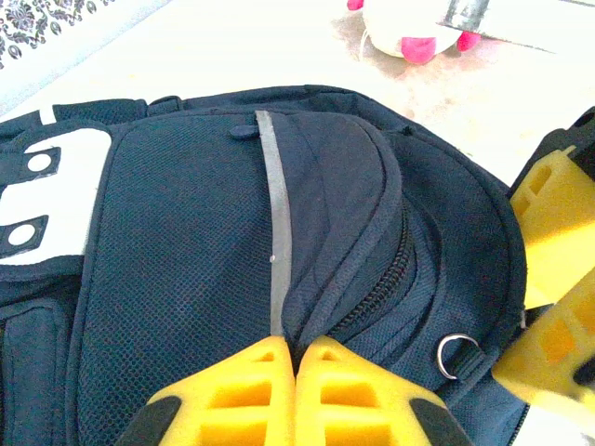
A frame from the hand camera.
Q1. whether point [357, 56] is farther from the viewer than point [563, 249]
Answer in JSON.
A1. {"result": true}

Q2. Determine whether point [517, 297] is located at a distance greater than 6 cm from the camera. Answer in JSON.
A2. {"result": true}

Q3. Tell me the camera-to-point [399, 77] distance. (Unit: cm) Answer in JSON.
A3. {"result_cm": 43.3}

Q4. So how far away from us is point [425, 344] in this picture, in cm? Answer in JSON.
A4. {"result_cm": 11.8}

